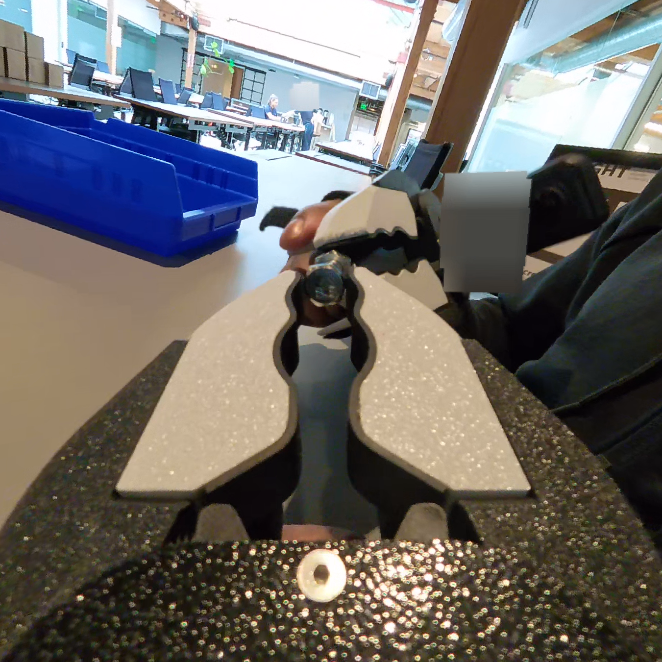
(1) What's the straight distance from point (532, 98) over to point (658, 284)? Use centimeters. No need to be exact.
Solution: About 533cm.
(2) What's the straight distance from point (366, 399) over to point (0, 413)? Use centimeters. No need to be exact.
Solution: About 22cm.
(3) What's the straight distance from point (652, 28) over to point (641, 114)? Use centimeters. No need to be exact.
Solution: About 138cm.
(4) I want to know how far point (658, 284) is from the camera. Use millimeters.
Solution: Roughly 224mm from the viewpoint.
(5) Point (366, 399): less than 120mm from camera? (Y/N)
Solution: Y
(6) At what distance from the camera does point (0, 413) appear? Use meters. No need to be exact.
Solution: It's 0.20m away.
